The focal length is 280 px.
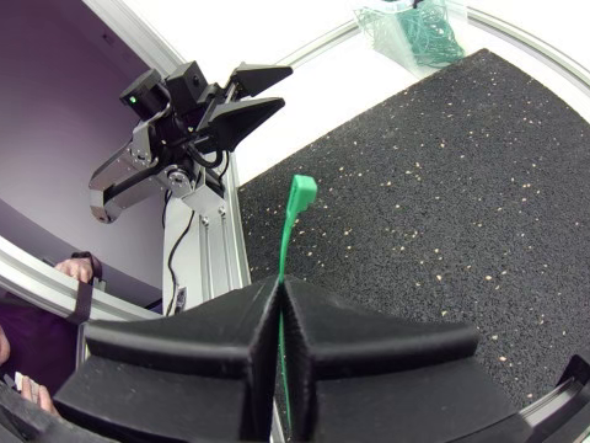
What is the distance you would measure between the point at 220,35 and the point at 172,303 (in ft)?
2.198

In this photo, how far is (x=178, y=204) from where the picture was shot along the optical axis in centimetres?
64.5

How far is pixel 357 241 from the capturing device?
1.166 feet

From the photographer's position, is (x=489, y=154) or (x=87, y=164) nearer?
(x=489, y=154)

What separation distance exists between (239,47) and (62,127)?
4.624 ft

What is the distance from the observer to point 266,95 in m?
0.696

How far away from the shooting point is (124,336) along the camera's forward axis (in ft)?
0.121

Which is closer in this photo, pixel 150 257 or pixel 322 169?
pixel 322 169

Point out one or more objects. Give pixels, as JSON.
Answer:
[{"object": "tie", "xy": [301, 195]}]

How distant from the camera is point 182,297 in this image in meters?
0.481

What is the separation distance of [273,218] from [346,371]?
412mm

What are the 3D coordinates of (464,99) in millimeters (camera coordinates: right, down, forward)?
(278, -195, 363)

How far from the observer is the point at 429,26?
35.2cm

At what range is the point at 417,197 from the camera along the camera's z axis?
339 mm

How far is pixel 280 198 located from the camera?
462 mm

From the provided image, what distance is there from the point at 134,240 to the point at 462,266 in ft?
5.616

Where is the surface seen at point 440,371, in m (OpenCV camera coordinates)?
(0.025, 0.026, 0.038)
